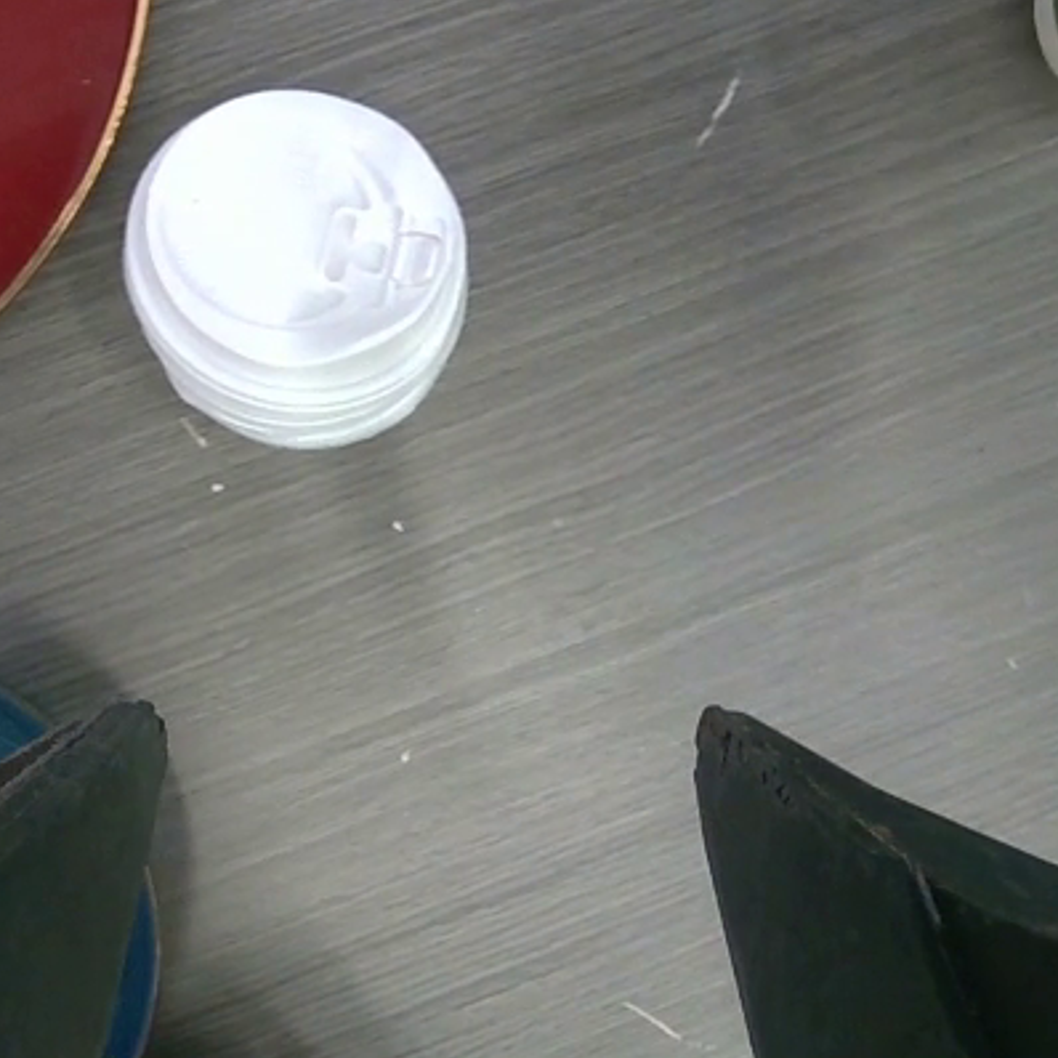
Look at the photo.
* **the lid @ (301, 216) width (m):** 0.076
